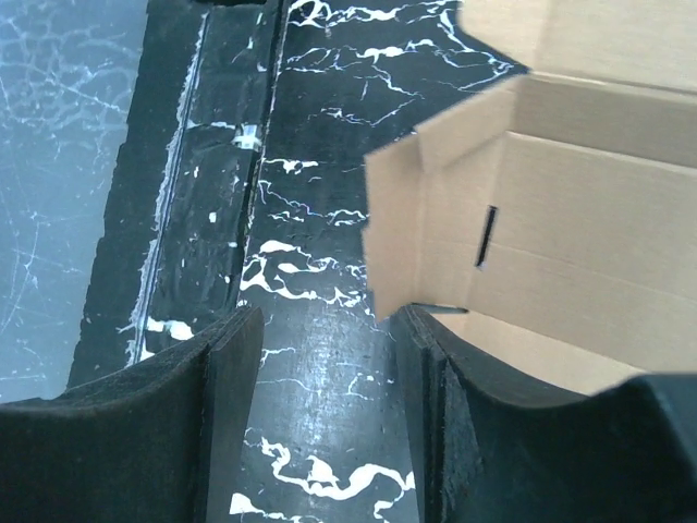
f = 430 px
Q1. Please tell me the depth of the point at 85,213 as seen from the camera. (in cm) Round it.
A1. 35

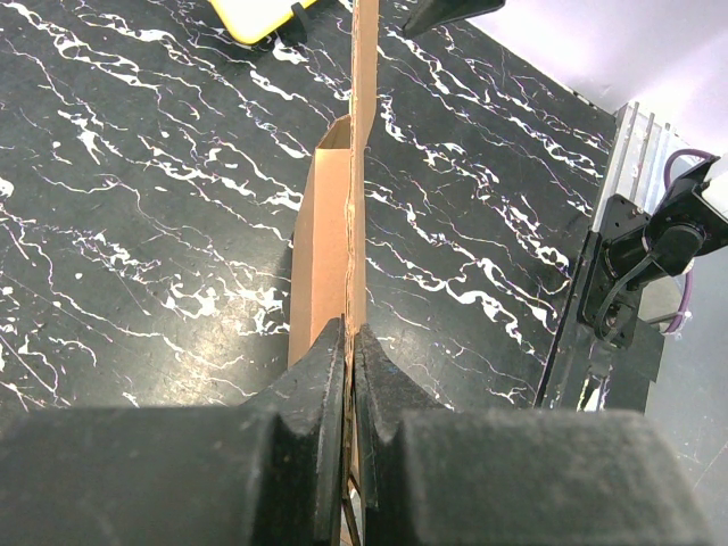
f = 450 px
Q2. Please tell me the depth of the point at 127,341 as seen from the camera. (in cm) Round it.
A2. 35

